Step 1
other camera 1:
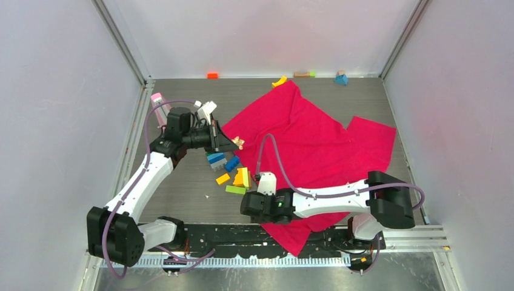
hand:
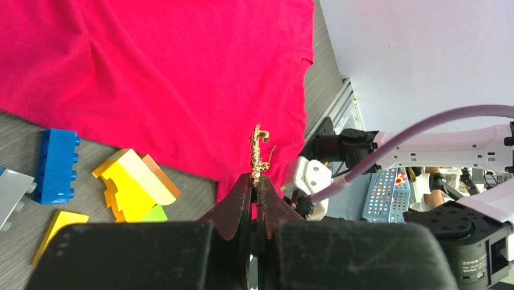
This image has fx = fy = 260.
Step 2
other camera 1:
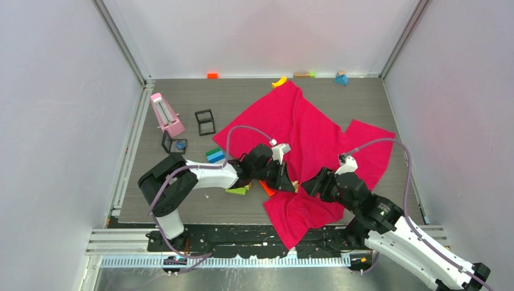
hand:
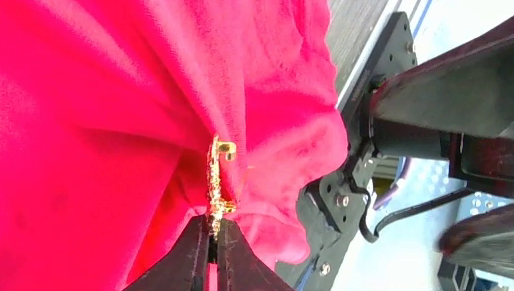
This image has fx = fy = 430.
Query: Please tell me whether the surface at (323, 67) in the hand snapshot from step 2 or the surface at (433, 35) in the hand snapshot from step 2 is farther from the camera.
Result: The surface at (433, 35) in the hand snapshot from step 2, by depth.
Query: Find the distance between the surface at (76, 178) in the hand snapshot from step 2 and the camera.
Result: I'd estimate 0.156 m.
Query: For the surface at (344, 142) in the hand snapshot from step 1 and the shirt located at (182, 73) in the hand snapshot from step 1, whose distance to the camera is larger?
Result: I think the surface at (344, 142) in the hand snapshot from step 1.
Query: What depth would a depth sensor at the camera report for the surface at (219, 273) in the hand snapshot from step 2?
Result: It's roughly 0.090 m from the lens.
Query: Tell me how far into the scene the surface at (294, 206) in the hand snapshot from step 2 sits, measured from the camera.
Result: It's about 0.262 m away.
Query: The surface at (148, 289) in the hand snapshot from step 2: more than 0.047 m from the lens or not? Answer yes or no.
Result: Yes
